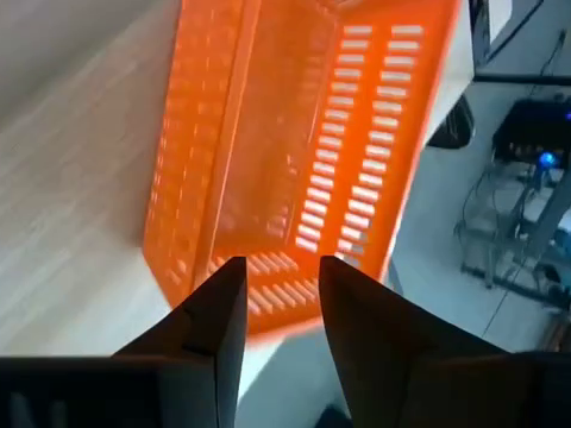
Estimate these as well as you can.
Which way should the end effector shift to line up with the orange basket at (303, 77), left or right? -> Pretty sure it's right.
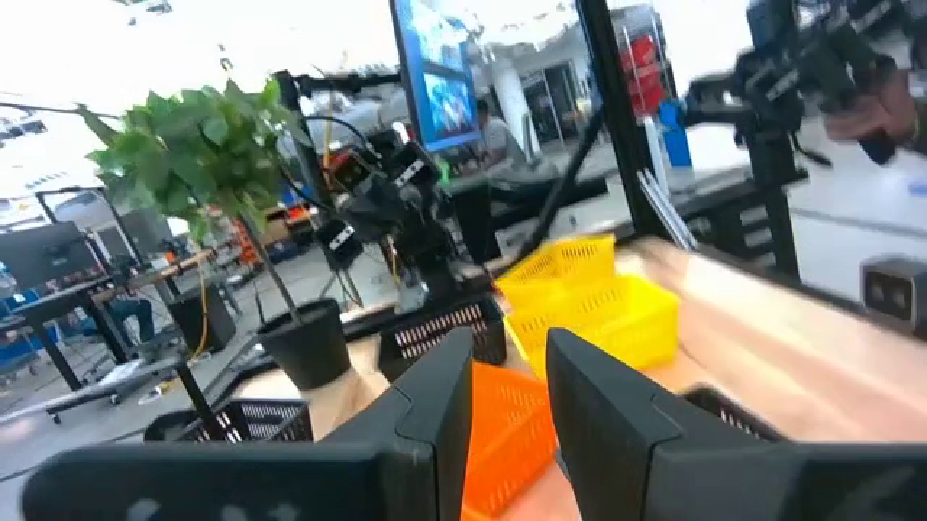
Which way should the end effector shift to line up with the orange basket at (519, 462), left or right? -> Pretty sure it's right.
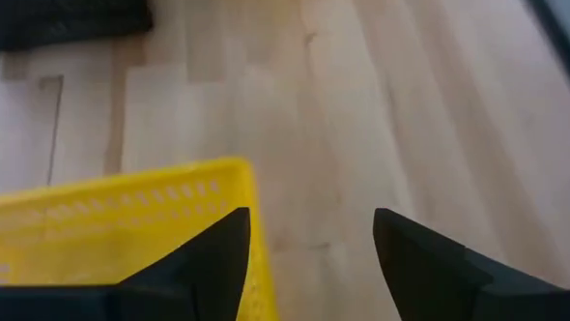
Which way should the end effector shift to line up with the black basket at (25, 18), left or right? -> Pretty sure it's left.
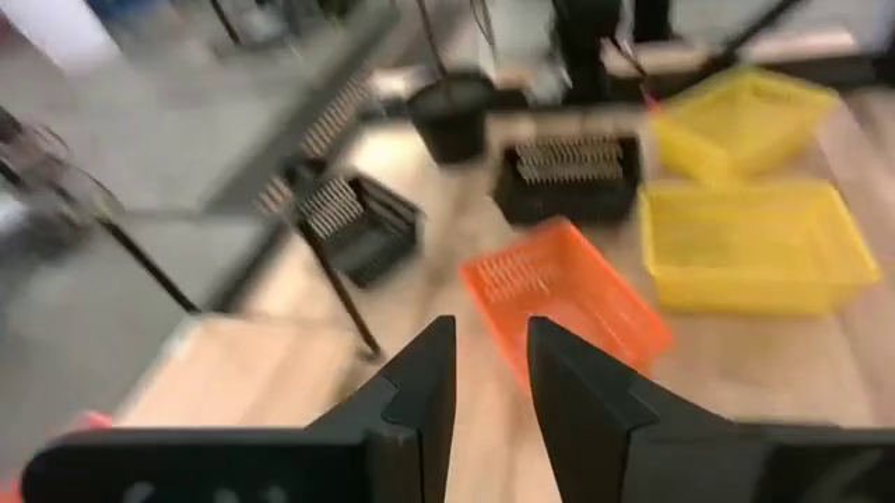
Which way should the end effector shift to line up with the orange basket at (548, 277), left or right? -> Pretty sure it's right.
